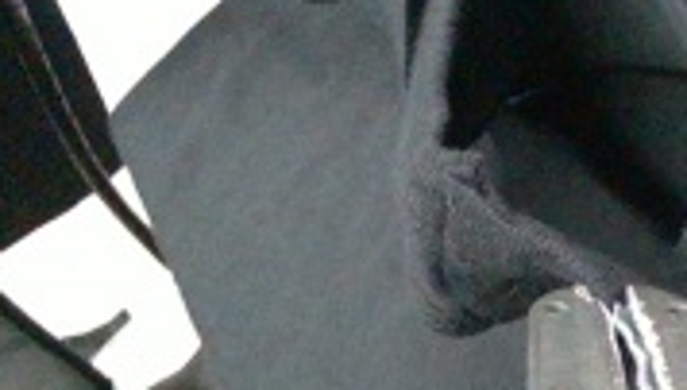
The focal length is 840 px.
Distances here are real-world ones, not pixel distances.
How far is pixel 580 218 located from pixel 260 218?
0.392 ft

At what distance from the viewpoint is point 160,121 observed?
0.32 m

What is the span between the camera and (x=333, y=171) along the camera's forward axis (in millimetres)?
254

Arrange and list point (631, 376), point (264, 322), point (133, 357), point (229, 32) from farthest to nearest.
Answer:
point (133, 357) > point (229, 32) > point (264, 322) > point (631, 376)

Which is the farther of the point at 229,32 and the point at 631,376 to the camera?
the point at 229,32

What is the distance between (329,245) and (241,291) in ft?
0.10

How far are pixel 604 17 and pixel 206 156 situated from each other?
0.16 m

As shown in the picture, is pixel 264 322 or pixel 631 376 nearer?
pixel 631 376

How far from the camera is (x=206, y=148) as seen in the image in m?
0.30

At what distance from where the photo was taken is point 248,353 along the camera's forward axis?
235 millimetres

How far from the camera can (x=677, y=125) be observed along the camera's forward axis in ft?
0.55

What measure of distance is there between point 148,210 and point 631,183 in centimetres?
17.7

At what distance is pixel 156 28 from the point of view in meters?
0.37

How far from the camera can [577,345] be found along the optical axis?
0.288ft

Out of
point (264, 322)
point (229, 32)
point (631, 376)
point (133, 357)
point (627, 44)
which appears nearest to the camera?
point (631, 376)

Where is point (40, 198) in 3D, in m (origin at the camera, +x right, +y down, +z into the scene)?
(-0.387, 0.011, 1.218)

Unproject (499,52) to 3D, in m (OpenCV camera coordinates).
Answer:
(0.033, -0.030, 0.177)

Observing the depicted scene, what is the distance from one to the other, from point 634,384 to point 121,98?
0.960 ft

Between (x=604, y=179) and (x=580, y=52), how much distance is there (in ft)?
0.09

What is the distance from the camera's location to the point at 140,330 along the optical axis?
1.28 meters

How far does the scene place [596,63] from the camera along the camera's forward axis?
17.9 cm

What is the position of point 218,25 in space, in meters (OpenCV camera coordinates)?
(-0.044, -0.062, 0.337)

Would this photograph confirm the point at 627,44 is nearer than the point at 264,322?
Yes
